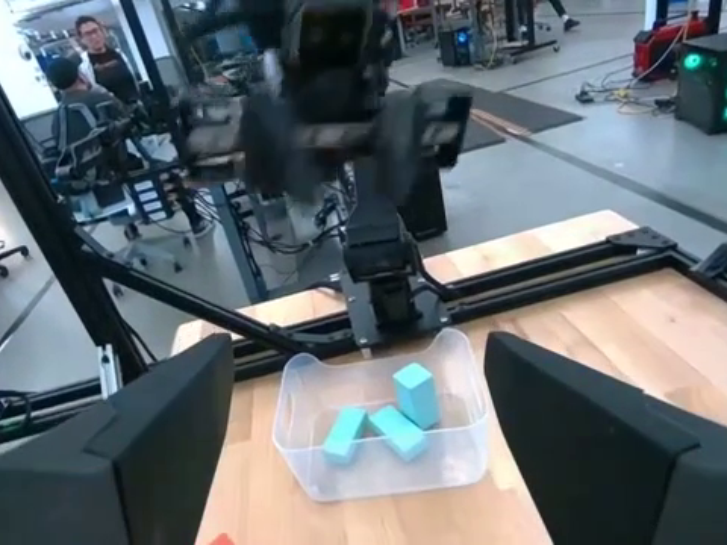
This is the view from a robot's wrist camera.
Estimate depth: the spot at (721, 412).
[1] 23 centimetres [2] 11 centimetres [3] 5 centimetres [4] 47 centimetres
4
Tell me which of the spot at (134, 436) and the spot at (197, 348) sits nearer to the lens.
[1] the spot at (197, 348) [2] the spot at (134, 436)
2
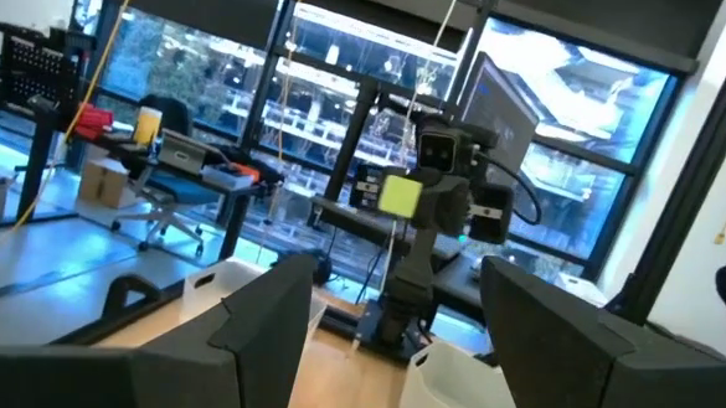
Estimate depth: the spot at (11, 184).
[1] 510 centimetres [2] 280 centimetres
2
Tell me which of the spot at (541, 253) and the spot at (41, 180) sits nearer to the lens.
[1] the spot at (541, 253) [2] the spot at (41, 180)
2
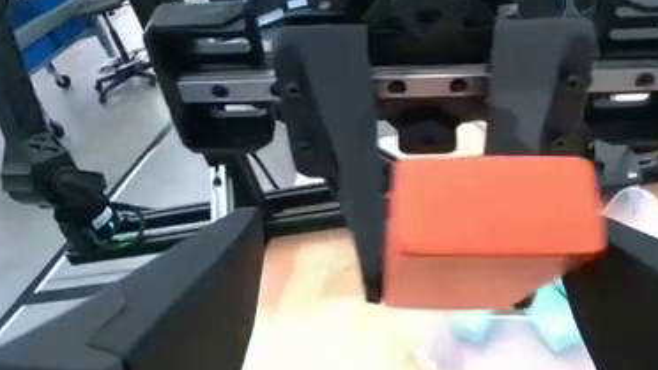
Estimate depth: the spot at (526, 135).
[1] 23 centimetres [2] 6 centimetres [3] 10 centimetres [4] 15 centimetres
4
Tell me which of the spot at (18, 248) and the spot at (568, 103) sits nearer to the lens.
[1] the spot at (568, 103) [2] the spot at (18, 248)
1
